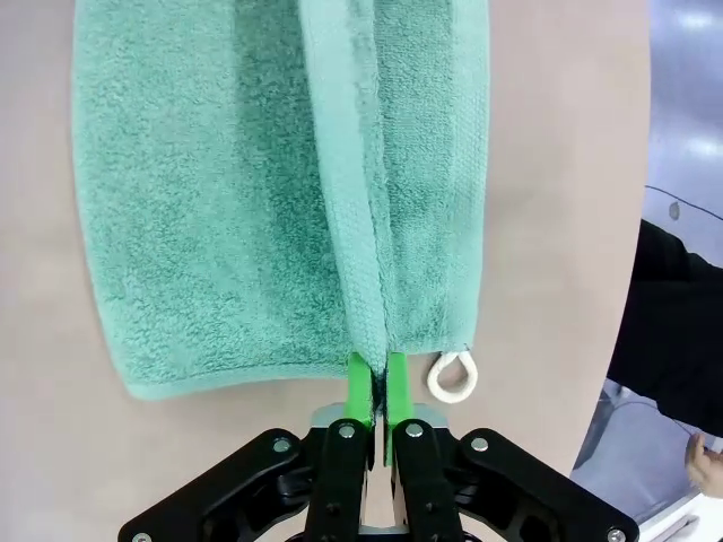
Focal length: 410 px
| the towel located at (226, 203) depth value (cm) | 15.0 |
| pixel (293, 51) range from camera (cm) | 13.5 |
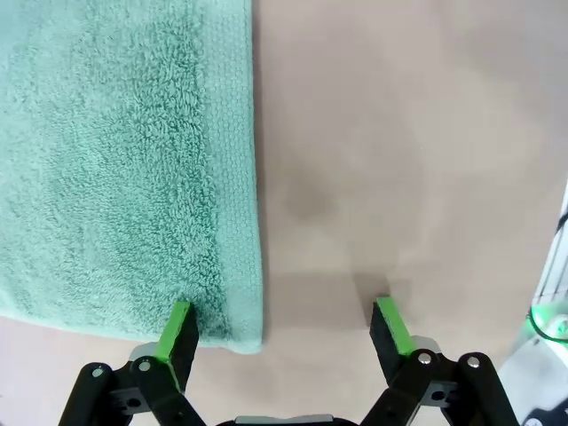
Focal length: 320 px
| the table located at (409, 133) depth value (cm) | 11.3 |
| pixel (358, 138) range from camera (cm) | 11.4 |
